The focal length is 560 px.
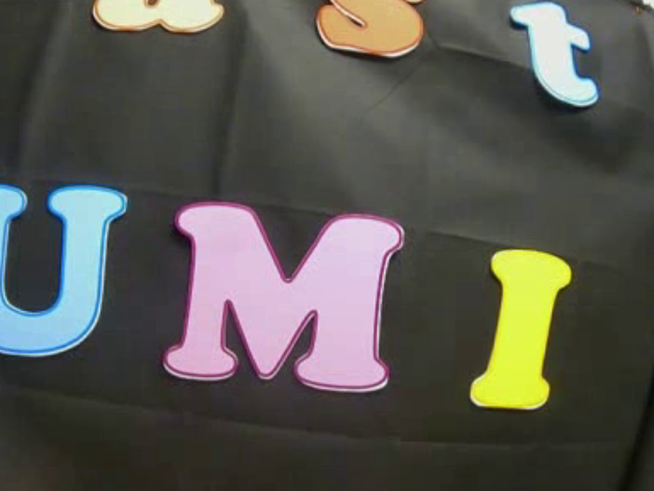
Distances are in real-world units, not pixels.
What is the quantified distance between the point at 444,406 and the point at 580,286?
361 mm

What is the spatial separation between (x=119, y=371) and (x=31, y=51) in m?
0.69

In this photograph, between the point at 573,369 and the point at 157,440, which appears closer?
the point at 157,440

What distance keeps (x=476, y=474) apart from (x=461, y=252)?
1.468 ft

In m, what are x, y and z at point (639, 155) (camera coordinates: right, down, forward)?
(0.653, -0.235, 1.028)

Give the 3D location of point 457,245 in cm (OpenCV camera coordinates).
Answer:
(22.3, -0.4, 93.4)

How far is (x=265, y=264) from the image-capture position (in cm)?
88.2

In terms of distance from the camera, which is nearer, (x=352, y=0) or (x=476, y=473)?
(x=476, y=473)

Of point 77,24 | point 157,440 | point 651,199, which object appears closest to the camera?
point 157,440

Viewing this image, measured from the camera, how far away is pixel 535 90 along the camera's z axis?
101.0 cm

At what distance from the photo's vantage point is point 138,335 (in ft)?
2.75

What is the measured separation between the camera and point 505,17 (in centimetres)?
103.4

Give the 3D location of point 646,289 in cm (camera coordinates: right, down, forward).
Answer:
(63.7, 7.9, 97.9)

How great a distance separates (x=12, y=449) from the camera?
2.541 feet

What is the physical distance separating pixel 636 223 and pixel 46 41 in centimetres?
119.4

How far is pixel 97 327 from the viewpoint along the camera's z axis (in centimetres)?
83.2

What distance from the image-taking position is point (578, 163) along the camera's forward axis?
1.00 metres

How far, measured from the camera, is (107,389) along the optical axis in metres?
0.82

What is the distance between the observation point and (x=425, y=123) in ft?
3.16

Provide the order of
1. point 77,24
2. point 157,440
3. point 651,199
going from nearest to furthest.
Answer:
1. point 157,440
2. point 77,24
3. point 651,199

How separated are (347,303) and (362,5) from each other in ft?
2.13

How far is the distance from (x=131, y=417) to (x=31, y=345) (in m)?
0.22
